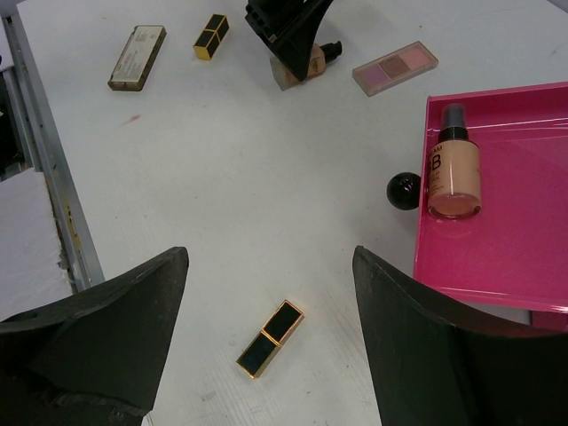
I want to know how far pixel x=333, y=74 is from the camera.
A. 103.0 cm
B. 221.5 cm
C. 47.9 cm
C
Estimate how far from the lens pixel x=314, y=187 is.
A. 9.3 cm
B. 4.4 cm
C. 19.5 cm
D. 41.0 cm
D
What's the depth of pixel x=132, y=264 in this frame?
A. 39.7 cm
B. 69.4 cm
A
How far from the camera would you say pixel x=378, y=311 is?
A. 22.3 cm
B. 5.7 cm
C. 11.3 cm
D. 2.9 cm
C
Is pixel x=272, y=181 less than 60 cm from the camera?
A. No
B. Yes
B
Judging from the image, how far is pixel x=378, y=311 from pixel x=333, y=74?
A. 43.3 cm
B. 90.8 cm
A
